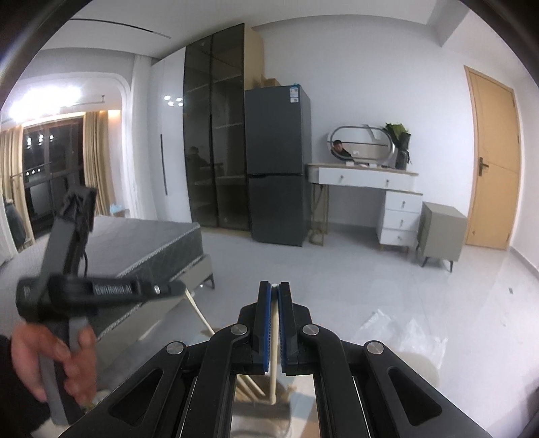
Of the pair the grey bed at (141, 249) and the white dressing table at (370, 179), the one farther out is the white dressing table.
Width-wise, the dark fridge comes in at 0.5 m.
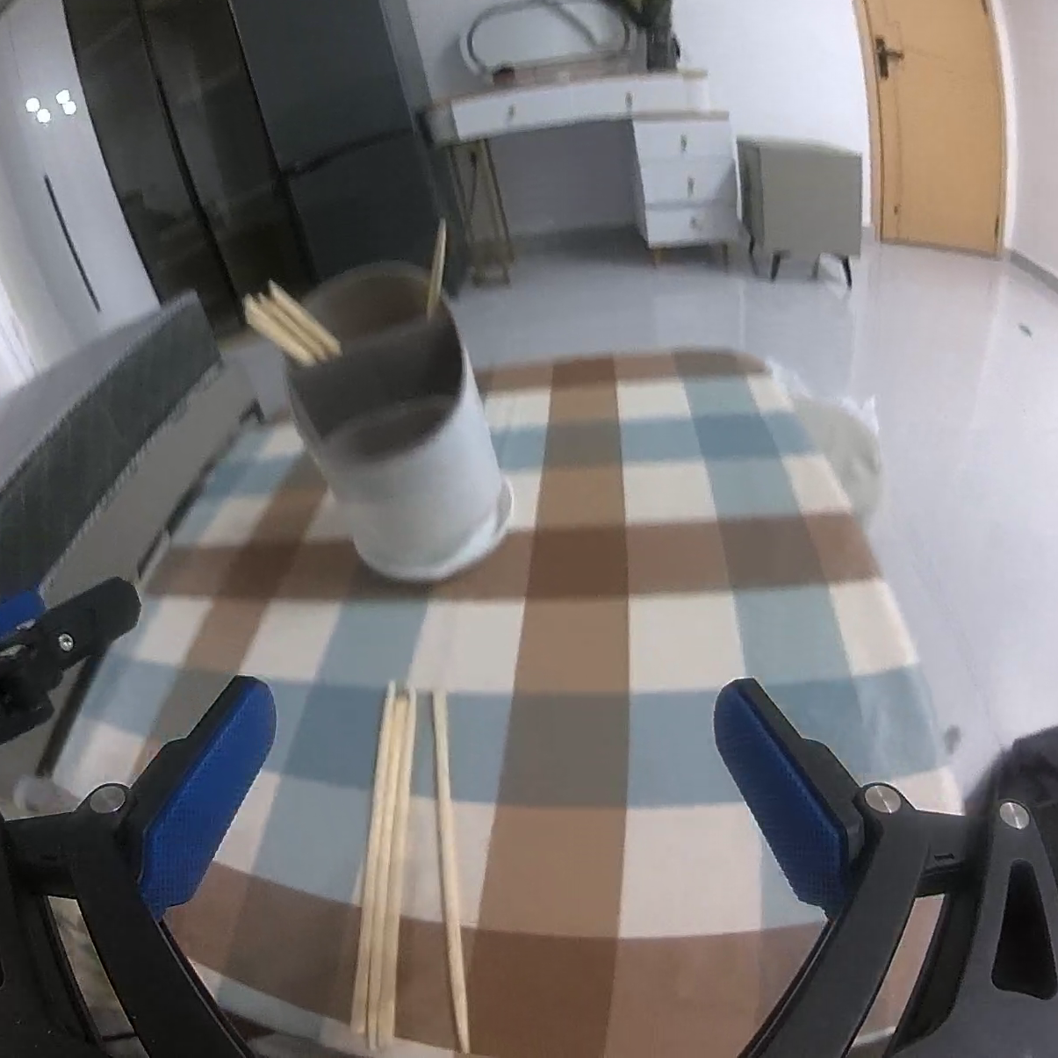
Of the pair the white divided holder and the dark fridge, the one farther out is the dark fridge.
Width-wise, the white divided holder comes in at 0.1 m.
